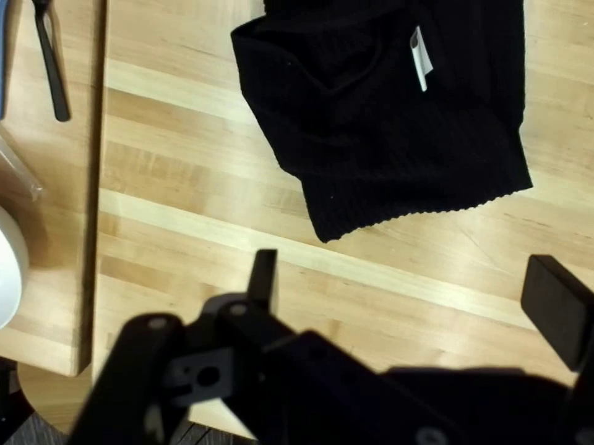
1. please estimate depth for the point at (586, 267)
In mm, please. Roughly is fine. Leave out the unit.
420
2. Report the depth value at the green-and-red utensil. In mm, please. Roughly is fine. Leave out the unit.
not in this picture
